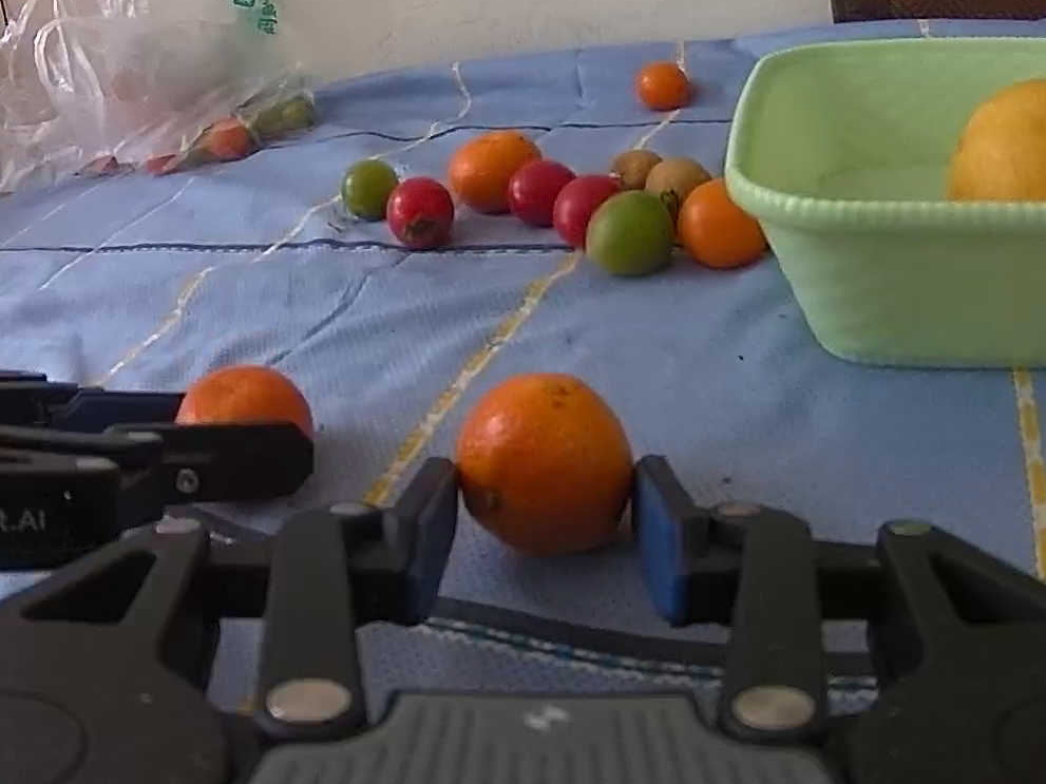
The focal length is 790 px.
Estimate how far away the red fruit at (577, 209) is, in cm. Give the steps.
Real size ≈ 2.6 cm
Opposite edges: (561, 234), (600, 175)
Size in pixels = √((600 − 561)² + (234 − 175)²) = 71 px
Distance from the camera = focal length × real size / size in pixels = 790 × 2.6 / 71 = 28.9 cm
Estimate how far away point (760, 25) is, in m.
0.479
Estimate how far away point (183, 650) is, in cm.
6.8
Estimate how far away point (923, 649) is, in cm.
6.1
